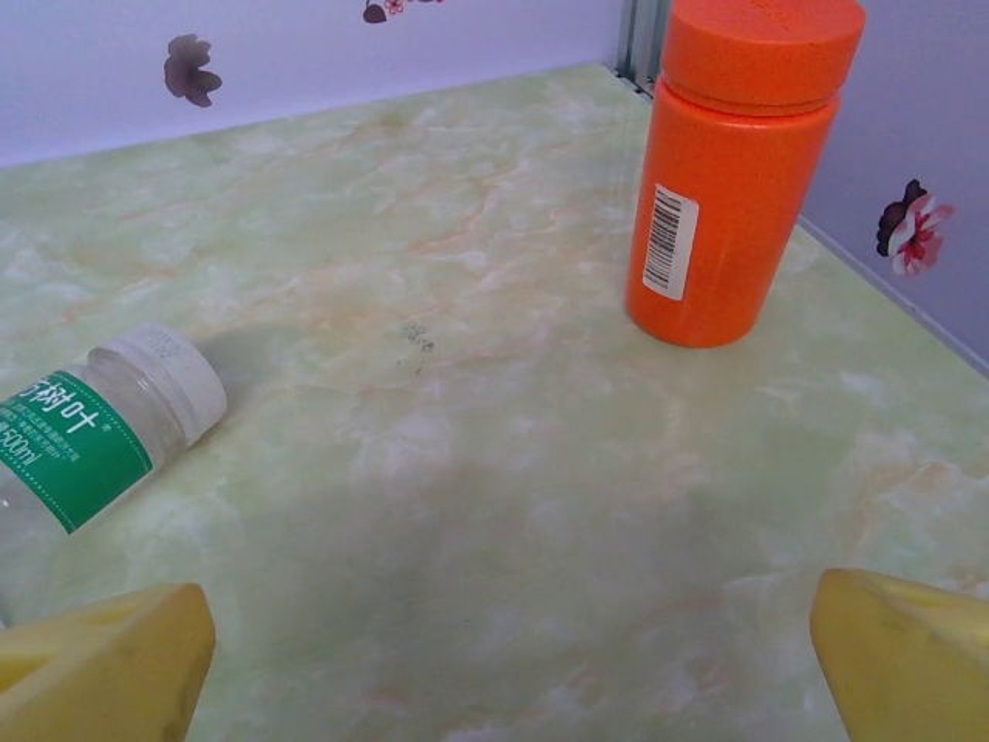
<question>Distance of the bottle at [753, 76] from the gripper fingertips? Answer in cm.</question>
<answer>14.2 centimetres</answer>
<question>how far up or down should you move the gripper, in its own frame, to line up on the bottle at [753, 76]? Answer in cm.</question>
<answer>up: 7.7 centimetres</answer>
